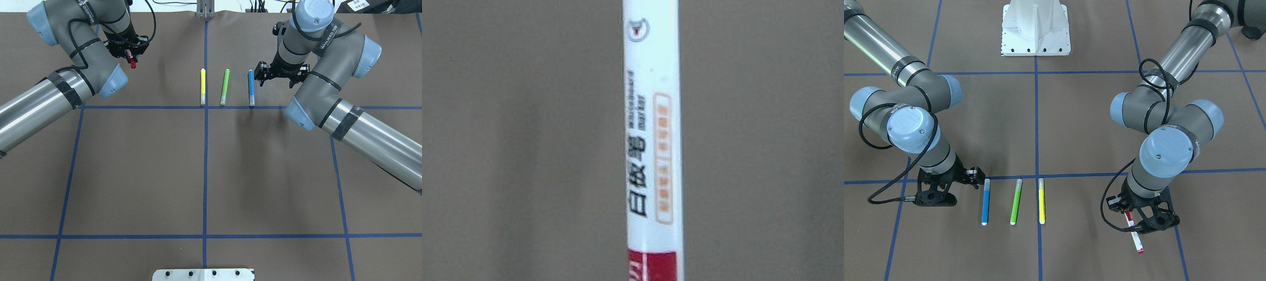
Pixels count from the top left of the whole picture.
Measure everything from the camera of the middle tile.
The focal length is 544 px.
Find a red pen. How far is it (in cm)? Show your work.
Position in the image: (651, 160)
Edge pixels: (625, 149), (681, 147)
Apparent size = sqrt((681 - 625)**2 + (149 - 147)**2) = 56 px
Real size ~ 1.4 cm
Distance from the camera = focal length * real size / apparent size = 544 * 1.4 / 56 = 13.6 cm
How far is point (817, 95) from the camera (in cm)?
23.9
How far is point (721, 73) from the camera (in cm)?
24.1
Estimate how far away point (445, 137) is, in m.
0.239
